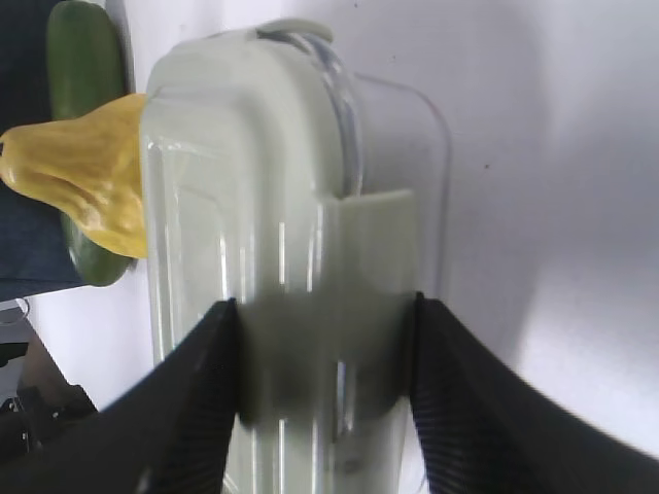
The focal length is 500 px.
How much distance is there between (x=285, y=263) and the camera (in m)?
0.095

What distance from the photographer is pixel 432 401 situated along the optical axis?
0.098m

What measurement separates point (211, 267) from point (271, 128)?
0.041 metres

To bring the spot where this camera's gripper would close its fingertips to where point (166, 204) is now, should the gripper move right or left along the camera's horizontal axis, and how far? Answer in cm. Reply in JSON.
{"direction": "left", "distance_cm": 4.3}

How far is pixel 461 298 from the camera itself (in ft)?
0.504

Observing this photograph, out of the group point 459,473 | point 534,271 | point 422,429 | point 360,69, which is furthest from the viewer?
point 360,69

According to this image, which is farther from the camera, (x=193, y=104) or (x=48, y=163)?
(x=48, y=163)

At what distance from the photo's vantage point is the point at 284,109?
9.3cm

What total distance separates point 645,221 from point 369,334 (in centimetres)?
7.0

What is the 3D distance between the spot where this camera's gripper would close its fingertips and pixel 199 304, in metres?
0.034

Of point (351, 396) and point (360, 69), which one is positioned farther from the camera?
point (360, 69)

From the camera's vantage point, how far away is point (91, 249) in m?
0.322

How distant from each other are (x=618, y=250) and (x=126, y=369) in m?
0.367

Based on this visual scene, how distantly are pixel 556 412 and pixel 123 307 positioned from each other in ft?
1.169

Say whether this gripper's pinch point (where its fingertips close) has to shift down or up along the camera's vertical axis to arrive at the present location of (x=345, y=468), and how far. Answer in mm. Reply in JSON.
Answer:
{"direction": "down", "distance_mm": 22}

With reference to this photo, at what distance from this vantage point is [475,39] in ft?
0.457

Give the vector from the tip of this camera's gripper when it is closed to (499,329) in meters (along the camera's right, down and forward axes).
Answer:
(0.049, 0.004, 0.024)

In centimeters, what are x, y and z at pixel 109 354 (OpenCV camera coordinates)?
(-18.0, 10.3, 41.3)

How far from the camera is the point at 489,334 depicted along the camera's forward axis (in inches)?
5.84

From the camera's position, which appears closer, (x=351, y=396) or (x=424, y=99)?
(x=351, y=396)

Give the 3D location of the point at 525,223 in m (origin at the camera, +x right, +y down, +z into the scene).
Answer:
(0.052, -0.001, 0.136)

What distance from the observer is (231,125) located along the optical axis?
101mm

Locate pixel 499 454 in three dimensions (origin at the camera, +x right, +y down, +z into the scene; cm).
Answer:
(2.1, 2.9, 6.5)

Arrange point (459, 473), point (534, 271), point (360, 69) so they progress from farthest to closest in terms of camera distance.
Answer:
point (360, 69), point (534, 271), point (459, 473)

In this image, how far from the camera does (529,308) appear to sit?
138mm

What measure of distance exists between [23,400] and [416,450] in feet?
2.366

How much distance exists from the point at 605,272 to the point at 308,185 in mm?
79
